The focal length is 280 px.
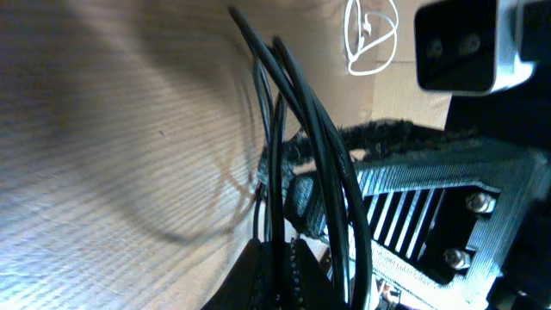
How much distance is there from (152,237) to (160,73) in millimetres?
90

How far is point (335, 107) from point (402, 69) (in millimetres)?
366

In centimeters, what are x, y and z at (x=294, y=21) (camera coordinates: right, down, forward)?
(1.6, -13.3, 27.7)

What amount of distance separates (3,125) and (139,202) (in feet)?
0.217

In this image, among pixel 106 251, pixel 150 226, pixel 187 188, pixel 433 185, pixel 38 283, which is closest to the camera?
pixel 433 185

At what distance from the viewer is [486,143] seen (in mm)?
90

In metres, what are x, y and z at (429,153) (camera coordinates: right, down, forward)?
(0.048, 0.000, 0.089)

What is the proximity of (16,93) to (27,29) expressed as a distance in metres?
0.022

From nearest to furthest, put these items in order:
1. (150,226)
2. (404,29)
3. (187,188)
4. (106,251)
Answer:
(106,251)
(150,226)
(187,188)
(404,29)

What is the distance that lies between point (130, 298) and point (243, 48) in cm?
17.6

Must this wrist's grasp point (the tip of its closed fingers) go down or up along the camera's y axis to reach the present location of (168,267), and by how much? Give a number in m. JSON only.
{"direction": "down", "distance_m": 0.035}

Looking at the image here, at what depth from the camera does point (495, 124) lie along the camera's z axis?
0.402 feet

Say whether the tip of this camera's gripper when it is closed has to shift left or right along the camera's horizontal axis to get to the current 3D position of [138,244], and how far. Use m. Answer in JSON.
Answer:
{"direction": "left", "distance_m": 0.074}

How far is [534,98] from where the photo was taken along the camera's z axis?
0.109m

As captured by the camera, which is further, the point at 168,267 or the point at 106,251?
the point at 168,267

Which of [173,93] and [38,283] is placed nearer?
[38,283]

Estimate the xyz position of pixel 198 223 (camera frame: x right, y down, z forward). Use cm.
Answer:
(-5.4, 4.7, 19.1)

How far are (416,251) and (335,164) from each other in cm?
4.9

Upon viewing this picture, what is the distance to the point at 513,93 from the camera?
0.379 ft

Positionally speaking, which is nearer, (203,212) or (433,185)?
(433,185)

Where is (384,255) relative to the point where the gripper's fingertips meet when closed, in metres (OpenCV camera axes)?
(0.038, 0.001, 0.002)

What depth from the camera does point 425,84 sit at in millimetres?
136

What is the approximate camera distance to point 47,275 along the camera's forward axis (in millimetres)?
112

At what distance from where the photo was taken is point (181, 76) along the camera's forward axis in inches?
6.24

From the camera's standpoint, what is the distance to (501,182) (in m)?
0.086

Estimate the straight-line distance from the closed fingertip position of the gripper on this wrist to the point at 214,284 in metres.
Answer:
0.148

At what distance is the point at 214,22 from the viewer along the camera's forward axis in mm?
177
